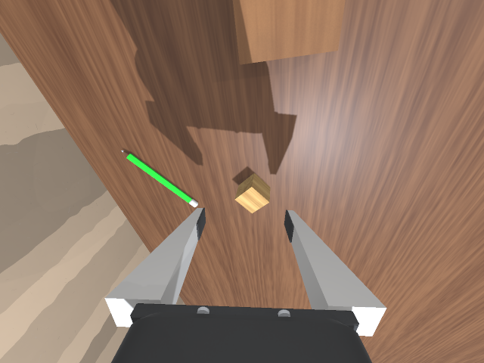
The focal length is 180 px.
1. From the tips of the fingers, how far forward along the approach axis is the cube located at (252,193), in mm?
Around 31 mm
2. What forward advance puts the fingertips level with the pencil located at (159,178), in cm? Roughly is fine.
Around 7 cm
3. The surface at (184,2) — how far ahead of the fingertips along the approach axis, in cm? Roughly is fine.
Around 3 cm
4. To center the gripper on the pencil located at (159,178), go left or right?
Left
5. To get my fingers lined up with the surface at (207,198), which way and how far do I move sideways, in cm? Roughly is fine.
Left 5 cm
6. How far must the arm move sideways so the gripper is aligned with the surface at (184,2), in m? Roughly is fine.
Left 0.05 m
